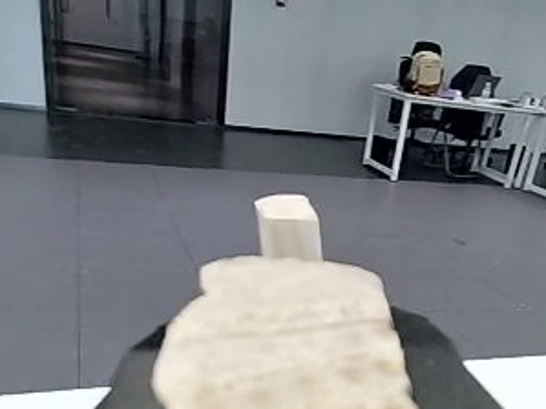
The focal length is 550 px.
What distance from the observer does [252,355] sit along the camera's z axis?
0.230ft

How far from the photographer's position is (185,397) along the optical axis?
65mm

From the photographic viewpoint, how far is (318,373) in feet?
0.216

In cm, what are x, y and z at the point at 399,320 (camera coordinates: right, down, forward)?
(1.8, 1.6, 7.6)

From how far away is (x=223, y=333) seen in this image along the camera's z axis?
0.246ft

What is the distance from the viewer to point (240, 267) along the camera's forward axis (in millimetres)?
93

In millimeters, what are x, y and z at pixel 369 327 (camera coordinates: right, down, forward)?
(13, 17, 73)

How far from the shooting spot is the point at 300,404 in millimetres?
62

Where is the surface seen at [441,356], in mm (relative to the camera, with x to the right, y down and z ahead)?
(22, 19, 68)

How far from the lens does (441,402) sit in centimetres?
6.1

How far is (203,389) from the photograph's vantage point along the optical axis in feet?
0.215

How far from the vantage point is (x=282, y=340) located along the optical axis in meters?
0.072
